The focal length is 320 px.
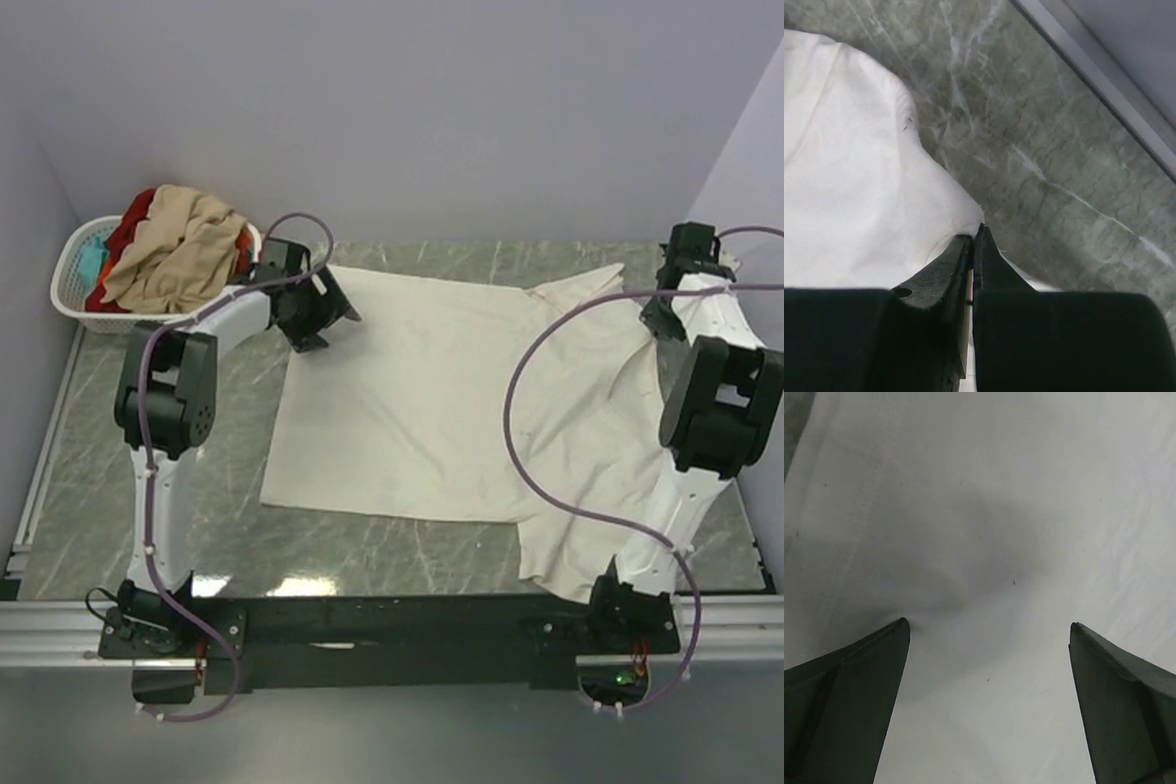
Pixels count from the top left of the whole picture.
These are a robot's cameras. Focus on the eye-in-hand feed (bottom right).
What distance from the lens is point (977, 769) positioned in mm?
245

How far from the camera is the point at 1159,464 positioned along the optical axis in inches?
8.11

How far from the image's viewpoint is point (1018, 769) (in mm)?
286

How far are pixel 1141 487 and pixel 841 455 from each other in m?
0.184

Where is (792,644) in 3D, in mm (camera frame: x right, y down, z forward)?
(-74, 22, 130)

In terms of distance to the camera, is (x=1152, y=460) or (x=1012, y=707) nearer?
(x=1152, y=460)

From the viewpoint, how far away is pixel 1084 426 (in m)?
0.159

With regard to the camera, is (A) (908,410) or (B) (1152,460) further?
(B) (1152,460)

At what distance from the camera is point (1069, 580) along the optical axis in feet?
0.681

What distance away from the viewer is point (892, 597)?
0.144 m

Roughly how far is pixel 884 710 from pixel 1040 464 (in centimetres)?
13.0

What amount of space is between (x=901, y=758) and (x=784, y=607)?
0.121m

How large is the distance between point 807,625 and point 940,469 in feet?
0.267

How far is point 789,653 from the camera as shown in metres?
0.130

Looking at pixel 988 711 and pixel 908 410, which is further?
pixel 988 711

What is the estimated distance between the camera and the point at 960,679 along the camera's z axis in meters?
0.191

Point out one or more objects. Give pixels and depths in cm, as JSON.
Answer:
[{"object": "flat cream cloth", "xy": [1009, 531], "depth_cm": 16.3}]

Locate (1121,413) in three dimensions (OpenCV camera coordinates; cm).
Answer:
(7.7, -9.6, 16.9)
